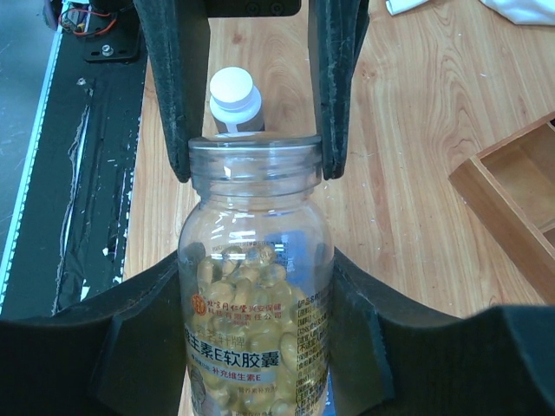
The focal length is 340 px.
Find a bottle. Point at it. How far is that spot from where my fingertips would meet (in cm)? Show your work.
Where the fingertips would meet: at (260, 250), depth ≈ 14.9 cm
Bottle: at (255, 251), depth ≈ 8.9 cm
Ahead = object depth − fingertip depth = 8.9 − 14.9 = -6.0 cm
Right of the fingertips ≈ 0.1 cm
Down from the fingertips ≈ -0.7 cm
Straight-line distance = √(ahead² + right² + down²) = √((-6.0)² + 0.1² + (-0.7)²) = 6.0 cm
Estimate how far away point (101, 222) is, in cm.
35.6
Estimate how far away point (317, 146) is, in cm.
9.5
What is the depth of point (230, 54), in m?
0.423
